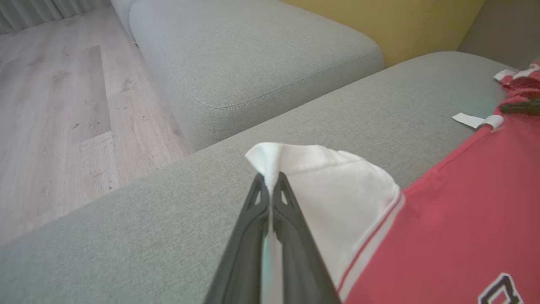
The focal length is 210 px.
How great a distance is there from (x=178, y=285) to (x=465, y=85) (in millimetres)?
504

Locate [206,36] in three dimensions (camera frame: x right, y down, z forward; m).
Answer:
(-0.170, -0.335, 0.546)

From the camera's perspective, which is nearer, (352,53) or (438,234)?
(438,234)

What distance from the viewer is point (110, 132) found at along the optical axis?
862 mm

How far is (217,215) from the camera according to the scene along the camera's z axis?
205 mm

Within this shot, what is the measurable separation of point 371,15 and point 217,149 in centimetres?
62.4

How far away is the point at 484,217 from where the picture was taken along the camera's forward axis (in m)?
0.182

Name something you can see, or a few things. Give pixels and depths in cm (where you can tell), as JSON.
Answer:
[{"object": "white sleeve", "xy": [320, 185]}, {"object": "white label", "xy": [479, 121], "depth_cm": 26.8}]

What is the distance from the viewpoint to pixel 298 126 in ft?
0.980

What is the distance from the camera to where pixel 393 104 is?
0.306 m

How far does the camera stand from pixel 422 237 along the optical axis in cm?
17.2

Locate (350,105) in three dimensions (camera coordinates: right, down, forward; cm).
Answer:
(12.6, -8.7, 32.1)

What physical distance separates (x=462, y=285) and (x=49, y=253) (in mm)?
375

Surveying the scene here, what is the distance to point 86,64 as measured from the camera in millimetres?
1320

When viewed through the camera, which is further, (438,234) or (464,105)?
(464,105)

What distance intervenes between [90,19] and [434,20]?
296.7 cm

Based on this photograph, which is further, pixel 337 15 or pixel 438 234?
pixel 337 15

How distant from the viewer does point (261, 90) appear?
422 mm
